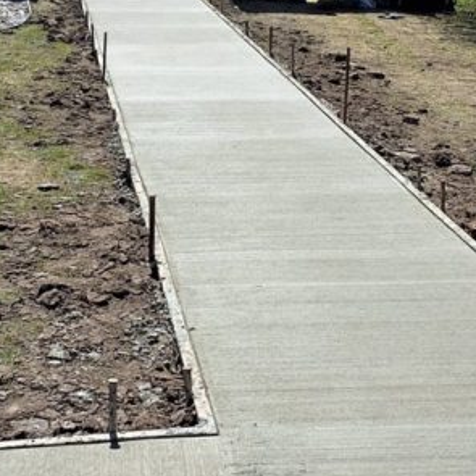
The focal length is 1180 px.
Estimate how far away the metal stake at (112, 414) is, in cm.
410.9
